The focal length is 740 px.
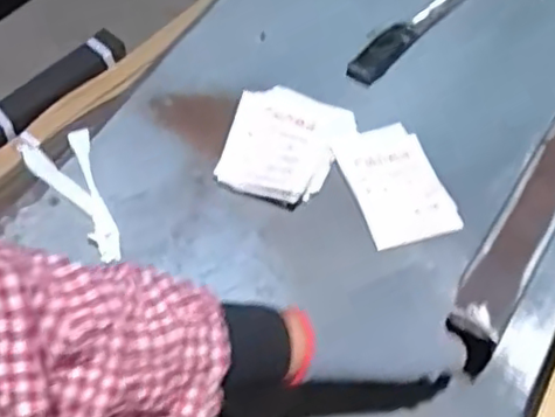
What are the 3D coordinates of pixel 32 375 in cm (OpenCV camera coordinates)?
(-11.0, 7.5, 33.3)

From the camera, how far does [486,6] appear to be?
797 millimetres

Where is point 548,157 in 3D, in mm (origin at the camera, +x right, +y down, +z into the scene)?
(208, -41, 591)

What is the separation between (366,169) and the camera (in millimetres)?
672

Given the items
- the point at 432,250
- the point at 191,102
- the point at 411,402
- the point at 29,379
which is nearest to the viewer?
the point at 29,379

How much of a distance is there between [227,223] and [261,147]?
0.260 ft

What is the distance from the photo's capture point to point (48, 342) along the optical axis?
348mm

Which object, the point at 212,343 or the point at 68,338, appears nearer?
the point at 68,338

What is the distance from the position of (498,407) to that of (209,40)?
441mm

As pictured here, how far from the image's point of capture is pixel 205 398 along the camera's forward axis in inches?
16.61

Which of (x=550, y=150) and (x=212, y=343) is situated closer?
(x=212, y=343)

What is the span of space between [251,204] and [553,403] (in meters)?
0.276

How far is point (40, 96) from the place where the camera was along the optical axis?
171.4cm

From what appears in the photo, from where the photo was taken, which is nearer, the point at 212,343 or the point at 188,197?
the point at 212,343

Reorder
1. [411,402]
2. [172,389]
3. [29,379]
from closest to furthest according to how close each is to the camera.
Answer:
[29,379]
[172,389]
[411,402]

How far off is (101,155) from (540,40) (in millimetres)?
466

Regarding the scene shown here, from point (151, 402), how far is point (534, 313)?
347mm

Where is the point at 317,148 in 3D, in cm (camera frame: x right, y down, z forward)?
(3.6, -5.5, 68.3)

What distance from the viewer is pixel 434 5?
796 mm

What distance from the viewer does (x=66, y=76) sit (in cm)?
173.0

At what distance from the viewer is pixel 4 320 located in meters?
0.329

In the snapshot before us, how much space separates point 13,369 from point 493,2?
0.654 meters

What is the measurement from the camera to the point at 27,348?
0.329m
